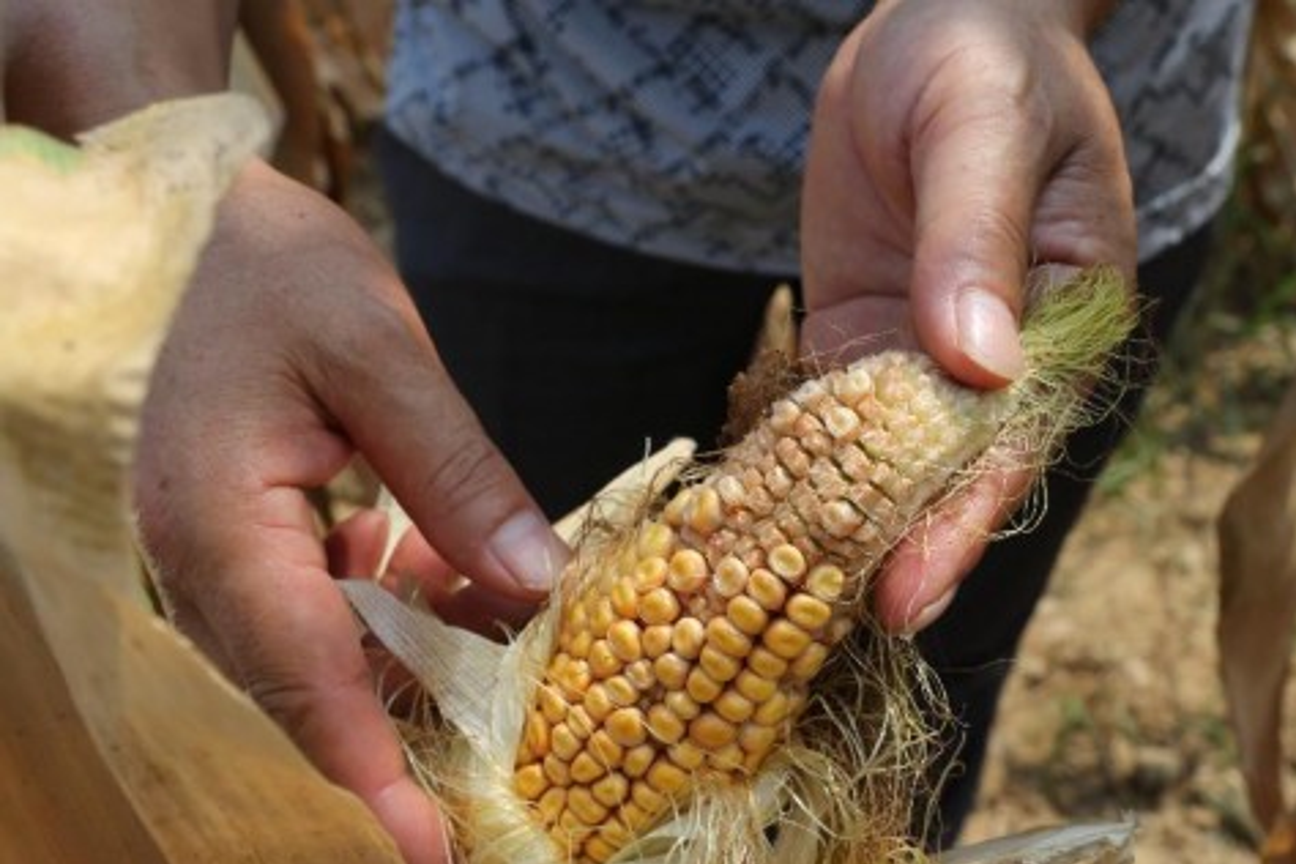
Query: Which is nearest the camera out of point <534, 318> and the corn cob?
Result: the corn cob
Query: 1100mm: is point <714, 198> farther than that from the camera? Yes or no?
Result: no
Query: Check: point <378, 307> nearer than 200mm to camera? Yes or no?
Result: no
Query: Point <684, 389>: less than 500mm from camera? Yes or no?
Result: no
Query: What is the distance between the corn cob at <734, 600> and point <378, 307>, measured point to point? Answer in mm.
Result: ~80mm
